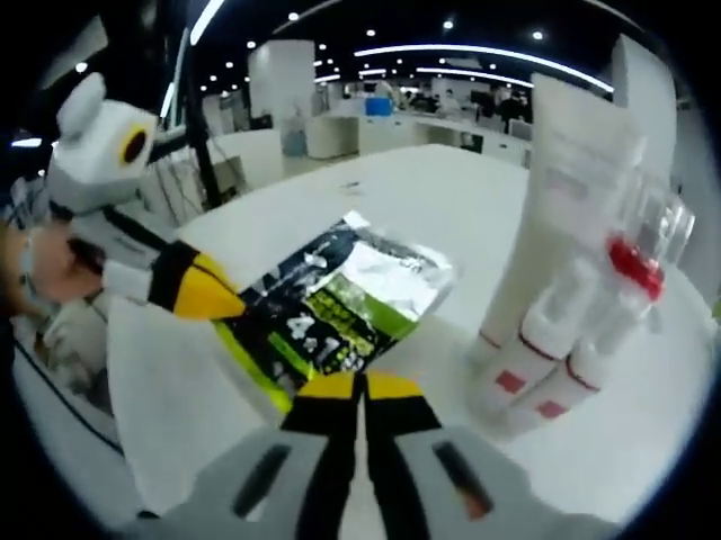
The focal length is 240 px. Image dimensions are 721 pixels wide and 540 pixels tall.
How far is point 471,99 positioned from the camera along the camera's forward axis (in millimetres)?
3205

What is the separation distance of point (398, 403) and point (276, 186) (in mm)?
493

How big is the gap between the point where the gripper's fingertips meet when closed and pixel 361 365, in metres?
0.012

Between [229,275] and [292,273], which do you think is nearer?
[292,273]

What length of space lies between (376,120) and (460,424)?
2.985 m

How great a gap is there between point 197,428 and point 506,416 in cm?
21.2

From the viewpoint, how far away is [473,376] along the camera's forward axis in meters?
0.147

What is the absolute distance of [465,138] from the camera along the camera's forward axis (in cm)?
278.8

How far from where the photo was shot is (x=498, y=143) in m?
1.676

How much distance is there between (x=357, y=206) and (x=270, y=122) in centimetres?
456.6

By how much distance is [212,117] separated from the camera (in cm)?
327.7

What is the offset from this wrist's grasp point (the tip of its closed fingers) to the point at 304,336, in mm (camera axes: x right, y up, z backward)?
(-46, 13, -7)

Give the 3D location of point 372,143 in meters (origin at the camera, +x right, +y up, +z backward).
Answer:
(0.124, 1.566, -2.672)

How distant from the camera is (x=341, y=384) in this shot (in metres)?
0.097

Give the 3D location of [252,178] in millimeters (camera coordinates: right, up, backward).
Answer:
(-948, 775, -1779)

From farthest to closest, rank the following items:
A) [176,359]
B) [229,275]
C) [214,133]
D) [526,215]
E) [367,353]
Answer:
[214,133] → [229,275] → [176,359] → [367,353] → [526,215]

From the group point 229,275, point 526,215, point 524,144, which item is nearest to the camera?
point 526,215

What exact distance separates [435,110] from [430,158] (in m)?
4.103

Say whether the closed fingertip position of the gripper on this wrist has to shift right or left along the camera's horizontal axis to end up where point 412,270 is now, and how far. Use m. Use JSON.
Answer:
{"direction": "right", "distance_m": 0.022}

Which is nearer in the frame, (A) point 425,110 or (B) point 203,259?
(B) point 203,259

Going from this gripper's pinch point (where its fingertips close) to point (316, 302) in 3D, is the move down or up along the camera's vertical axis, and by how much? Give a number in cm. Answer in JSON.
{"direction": "up", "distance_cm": 3.3}

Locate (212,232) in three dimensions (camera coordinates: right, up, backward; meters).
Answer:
(-0.243, 0.057, -0.323)

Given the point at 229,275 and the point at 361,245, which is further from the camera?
the point at 229,275

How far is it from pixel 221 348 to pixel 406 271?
0.540 feet

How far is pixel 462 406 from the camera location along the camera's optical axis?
0.428 ft

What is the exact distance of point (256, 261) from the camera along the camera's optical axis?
260 mm

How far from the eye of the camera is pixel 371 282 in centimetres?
15.3
